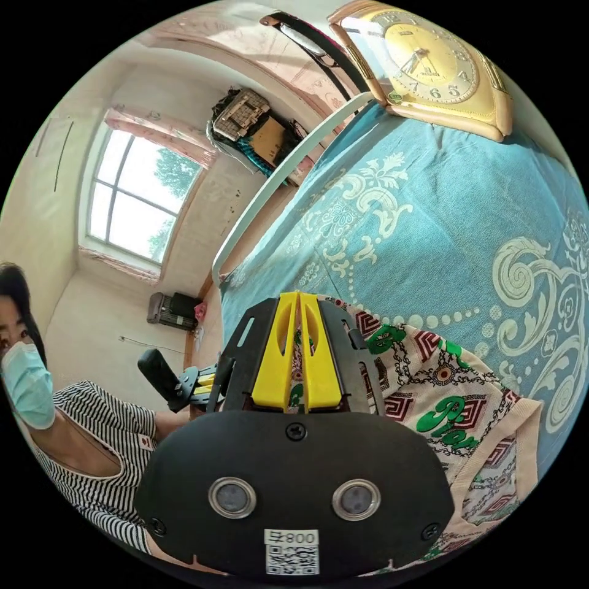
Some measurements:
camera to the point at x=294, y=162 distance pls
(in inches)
~15.2 inches

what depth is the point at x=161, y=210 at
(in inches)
~86.1 inches

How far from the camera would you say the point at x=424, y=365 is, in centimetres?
~14.5 centimetres

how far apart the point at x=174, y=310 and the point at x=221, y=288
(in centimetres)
~339.8 centimetres

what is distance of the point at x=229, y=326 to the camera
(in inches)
~21.3 inches

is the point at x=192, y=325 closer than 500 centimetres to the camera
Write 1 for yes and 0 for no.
1

